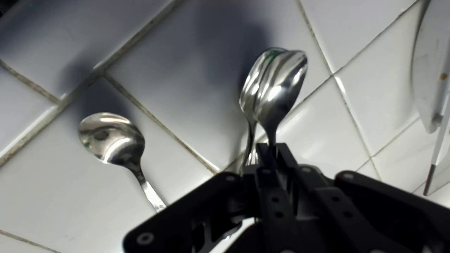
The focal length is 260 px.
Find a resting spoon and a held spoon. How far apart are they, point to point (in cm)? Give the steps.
Resting spoon: at (250, 87), depth ≈ 15.1 cm
Held spoon: at (281, 87), depth ≈ 14.8 cm
Difference across the image ≈ 1.8 cm
Depth difference = 15.1 − 14.8 = 0.3 cm
Distance = √(difference across the image² + depth difference²) = √(1.8² + 0.3²) = 1.8 cm
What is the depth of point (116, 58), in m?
0.133
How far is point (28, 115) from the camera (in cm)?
13.0
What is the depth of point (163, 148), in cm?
16.7
